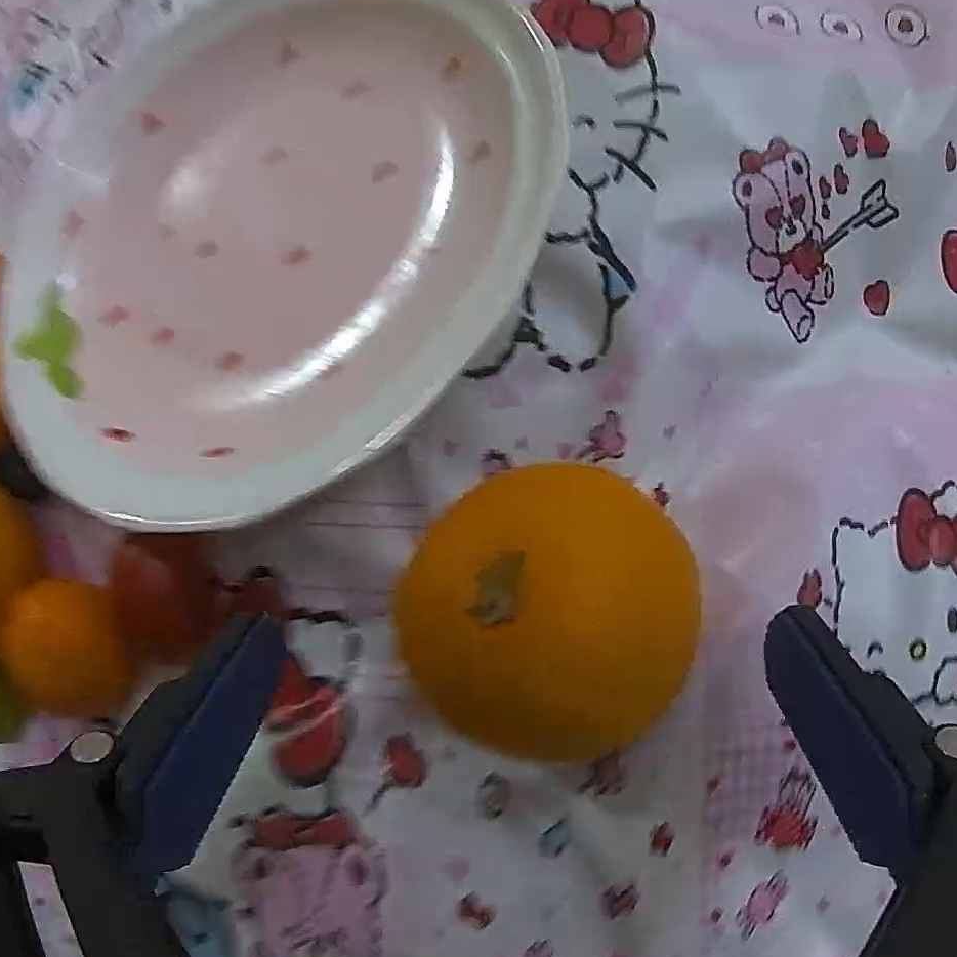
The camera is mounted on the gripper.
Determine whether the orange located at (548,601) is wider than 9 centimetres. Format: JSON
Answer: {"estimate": false}
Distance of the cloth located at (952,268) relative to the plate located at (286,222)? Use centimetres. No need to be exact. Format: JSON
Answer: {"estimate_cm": 20}
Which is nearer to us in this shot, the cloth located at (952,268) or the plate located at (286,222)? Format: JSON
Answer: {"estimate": "cloth"}
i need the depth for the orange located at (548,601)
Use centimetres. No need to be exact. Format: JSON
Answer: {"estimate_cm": 10}
